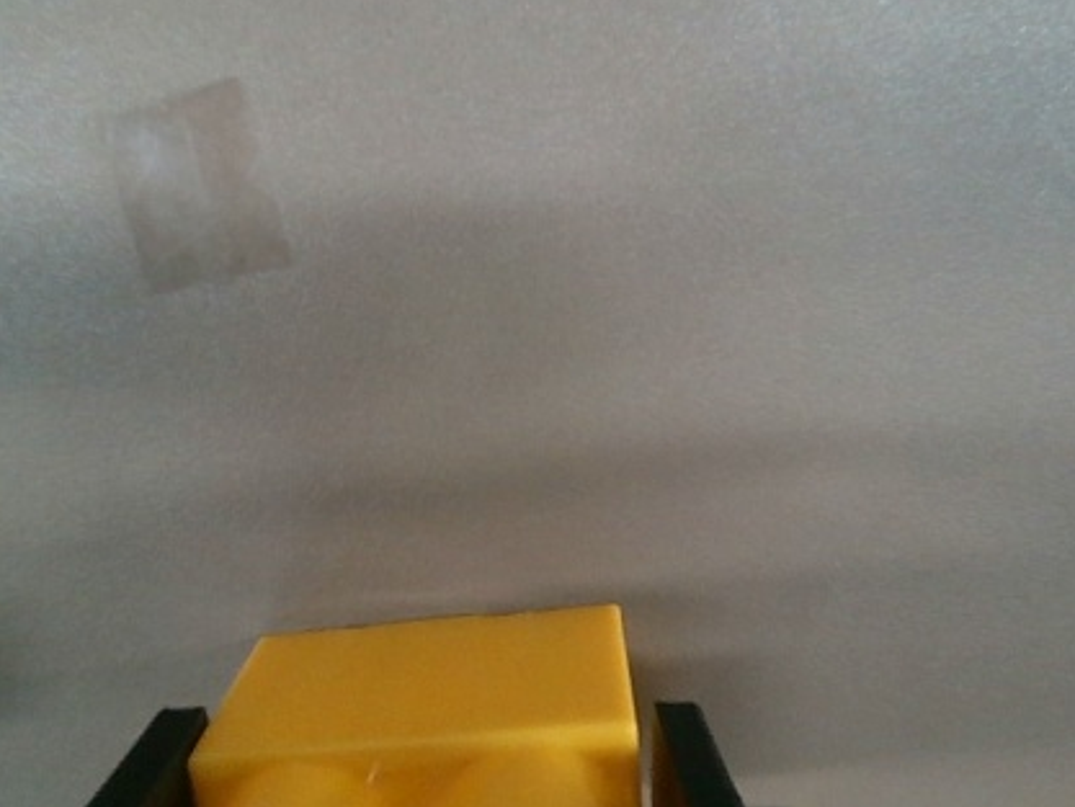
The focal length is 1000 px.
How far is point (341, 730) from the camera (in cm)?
13.8
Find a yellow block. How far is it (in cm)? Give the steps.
Position in the image: (403, 774)
Edge pixels: (197, 790), (638, 790)
Size in the image = 638 − 197 = 441 px
Real size ≈ 5.9 cm
Distance from the camera = focal length × real size / size in the image = 1000 × 5.9 / 441 = 13.4 cm
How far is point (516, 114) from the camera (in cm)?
15.1
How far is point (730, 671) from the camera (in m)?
0.169
